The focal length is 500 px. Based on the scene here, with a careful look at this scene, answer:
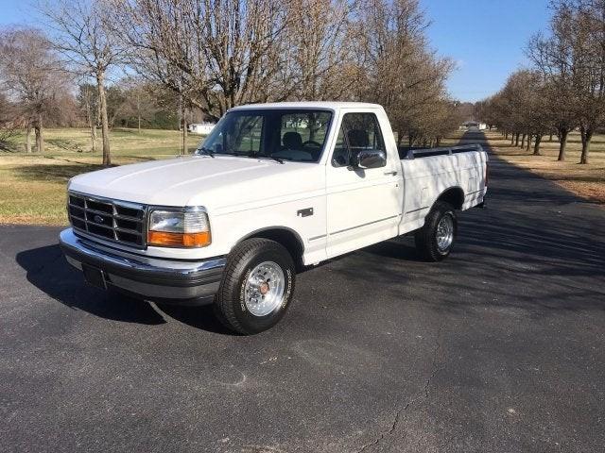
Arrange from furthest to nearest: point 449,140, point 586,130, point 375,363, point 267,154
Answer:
point 449,140
point 586,130
point 267,154
point 375,363

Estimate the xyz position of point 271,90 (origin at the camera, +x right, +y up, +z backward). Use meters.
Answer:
(-0.74, 3.31, -12.05)

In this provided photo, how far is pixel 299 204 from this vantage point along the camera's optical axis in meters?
4.29

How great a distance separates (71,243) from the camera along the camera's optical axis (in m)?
4.34

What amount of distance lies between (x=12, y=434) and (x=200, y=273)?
147 cm

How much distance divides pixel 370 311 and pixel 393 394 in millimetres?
1506

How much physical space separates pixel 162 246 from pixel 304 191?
1.33 metres

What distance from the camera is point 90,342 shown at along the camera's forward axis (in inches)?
160

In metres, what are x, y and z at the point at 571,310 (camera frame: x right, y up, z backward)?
(2.65, -0.83, -4.91)

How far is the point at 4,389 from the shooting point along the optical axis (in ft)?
10.9

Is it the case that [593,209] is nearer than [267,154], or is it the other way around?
[267,154]

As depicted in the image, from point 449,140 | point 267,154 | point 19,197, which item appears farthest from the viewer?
point 449,140

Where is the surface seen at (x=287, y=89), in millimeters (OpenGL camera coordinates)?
(-360, 3377, -12211)

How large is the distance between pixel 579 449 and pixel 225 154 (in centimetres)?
396

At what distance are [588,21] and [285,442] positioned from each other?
53.7 feet

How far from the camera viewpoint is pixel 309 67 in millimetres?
12289

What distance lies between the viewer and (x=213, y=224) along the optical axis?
143 inches

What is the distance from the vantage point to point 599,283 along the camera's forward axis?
19.0 ft

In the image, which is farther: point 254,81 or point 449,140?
point 449,140

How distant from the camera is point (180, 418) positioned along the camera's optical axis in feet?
9.95

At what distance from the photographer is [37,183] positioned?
52.3 ft

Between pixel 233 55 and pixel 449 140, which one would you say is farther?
pixel 449 140

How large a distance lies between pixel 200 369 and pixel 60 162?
26077 mm
